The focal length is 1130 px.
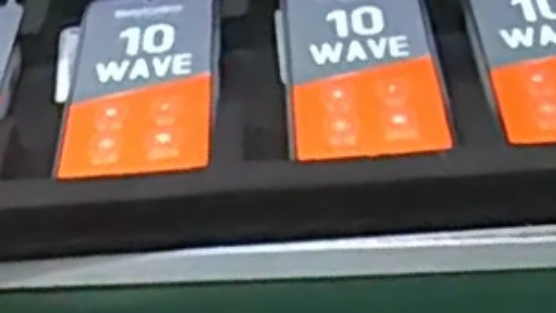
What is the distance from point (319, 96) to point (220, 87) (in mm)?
54

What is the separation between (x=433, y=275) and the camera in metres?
0.51

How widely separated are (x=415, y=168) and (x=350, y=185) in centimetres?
3.0

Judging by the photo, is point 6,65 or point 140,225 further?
point 6,65

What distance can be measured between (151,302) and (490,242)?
155mm

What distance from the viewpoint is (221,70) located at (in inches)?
23.69

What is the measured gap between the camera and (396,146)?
533mm

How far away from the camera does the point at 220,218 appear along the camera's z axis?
0.52 metres

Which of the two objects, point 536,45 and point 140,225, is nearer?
point 140,225

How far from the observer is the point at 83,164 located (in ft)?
1.79

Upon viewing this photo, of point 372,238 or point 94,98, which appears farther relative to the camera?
point 94,98

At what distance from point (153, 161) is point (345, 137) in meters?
0.09

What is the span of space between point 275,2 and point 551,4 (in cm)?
15.2

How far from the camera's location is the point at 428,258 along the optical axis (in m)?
0.51

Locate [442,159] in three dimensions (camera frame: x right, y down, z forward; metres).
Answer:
(0.075, 0.001, 0.515)

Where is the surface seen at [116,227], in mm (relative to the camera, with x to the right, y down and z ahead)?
(-75, 33, 525)

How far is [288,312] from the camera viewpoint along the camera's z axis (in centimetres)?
50.2

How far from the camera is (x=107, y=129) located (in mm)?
564

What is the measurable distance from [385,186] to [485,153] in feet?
0.16

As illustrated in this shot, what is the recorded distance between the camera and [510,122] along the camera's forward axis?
537 millimetres

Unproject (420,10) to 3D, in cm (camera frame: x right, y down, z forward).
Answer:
(7.8, -8.0, 61.8)
